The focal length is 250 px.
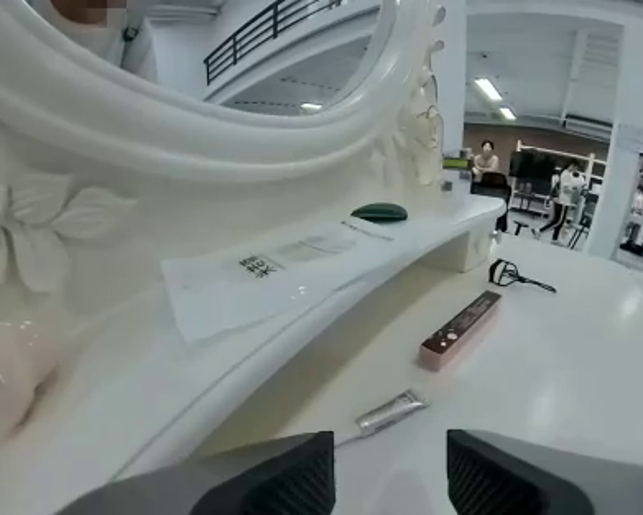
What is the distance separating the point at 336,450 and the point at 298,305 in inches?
3.78

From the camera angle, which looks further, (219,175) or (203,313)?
(219,175)

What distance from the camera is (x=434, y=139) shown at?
1.200 feet

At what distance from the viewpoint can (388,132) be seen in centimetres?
30.4

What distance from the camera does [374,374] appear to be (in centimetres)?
17.6

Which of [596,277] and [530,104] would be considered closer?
[596,277]

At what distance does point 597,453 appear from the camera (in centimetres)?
6.0

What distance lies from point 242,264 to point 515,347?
0.23 meters

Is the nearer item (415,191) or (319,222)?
(319,222)

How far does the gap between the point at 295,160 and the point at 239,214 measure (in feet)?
0.20

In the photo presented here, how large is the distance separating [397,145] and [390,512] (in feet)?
1.25

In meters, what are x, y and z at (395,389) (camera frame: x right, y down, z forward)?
(0.051, 0.096, 0.158)

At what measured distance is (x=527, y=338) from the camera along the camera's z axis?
17.4cm

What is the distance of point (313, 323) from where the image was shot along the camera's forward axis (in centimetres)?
10.6

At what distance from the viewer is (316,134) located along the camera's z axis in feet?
0.72

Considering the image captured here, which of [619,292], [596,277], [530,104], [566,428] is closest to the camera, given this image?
[566,428]

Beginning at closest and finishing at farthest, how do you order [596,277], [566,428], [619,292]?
[566,428] → [619,292] → [596,277]

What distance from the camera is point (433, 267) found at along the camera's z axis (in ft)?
1.12

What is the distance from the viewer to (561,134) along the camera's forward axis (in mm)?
3215

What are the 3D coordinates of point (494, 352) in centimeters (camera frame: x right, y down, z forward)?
(14.7, 7.9, 16.8)

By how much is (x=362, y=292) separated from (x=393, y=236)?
7.5 cm

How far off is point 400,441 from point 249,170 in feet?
0.69

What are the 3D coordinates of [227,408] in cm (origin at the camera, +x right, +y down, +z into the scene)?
(-3.4, 4.8, 7.5)
